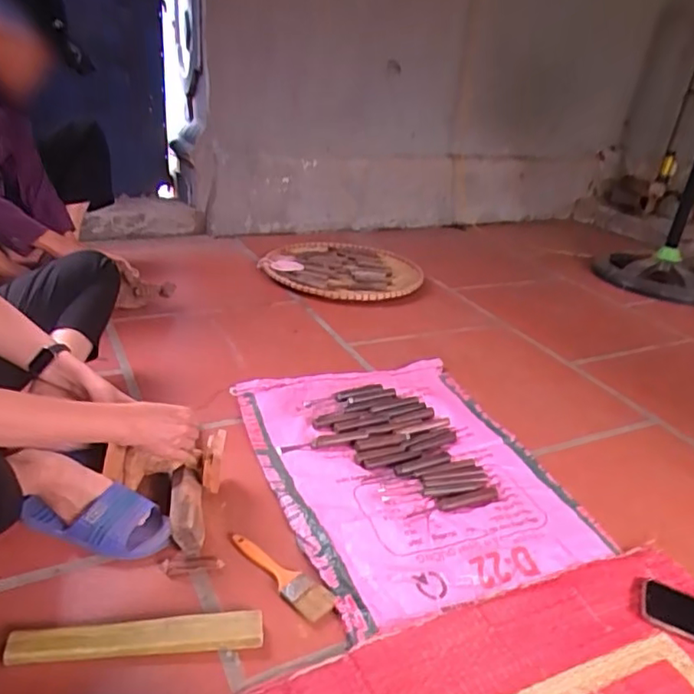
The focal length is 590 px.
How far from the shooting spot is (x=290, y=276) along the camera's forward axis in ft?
5.638

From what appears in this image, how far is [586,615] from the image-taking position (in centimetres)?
79.5

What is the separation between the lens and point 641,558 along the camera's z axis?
0.894 meters

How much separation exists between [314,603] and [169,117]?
4.921 ft

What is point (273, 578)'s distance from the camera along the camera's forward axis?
0.797m

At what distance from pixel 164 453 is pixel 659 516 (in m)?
0.818

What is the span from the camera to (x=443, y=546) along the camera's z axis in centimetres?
87.2

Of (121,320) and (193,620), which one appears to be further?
(121,320)

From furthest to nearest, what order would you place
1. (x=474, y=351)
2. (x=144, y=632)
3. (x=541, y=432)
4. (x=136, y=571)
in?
1. (x=474, y=351)
2. (x=541, y=432)
3. (x=136, y=571)
4. (x=144, y=632)

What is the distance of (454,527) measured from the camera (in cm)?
91.1

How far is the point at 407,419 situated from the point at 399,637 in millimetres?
480

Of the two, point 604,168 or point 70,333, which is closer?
point 70,333

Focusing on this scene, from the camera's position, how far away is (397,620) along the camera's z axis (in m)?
0.760

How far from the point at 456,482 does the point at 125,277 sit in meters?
0.939

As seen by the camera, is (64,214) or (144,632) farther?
(64,214)

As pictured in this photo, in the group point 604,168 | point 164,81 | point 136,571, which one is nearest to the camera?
point 136,571

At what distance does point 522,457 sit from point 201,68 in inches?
51.55

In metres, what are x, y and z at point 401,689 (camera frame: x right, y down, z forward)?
(0.063, 0.390, 0.679)

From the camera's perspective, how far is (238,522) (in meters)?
0.894

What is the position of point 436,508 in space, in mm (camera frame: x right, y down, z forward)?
(143, 258, 951)

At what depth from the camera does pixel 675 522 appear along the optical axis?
39.38 inches

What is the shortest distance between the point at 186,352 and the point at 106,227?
2.373 feet

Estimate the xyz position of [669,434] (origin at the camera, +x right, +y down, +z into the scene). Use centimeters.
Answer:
(65.5, 17.8, 120.8)
